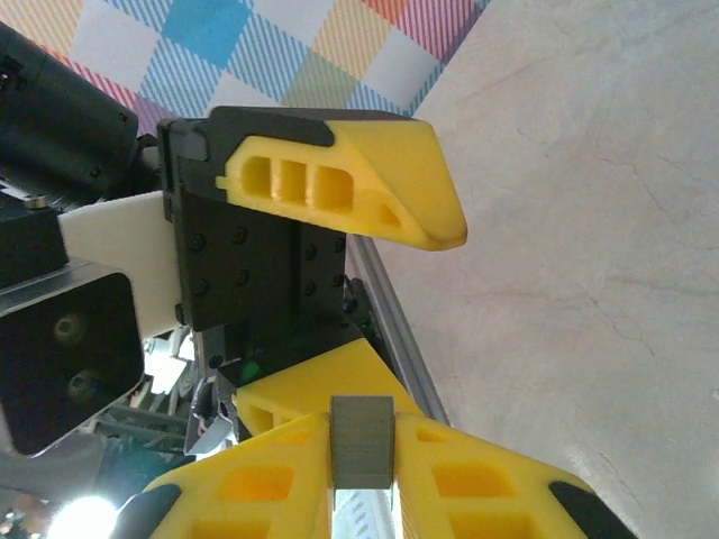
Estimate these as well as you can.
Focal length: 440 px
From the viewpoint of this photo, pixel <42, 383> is 11.1cm away.
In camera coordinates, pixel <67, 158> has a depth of 17.5cm.
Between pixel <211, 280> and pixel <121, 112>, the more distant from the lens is pixel <121, 112>.
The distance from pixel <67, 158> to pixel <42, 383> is 10.4cm.
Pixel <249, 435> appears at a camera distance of 15.2cm.
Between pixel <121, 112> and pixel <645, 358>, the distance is 30.5cm.
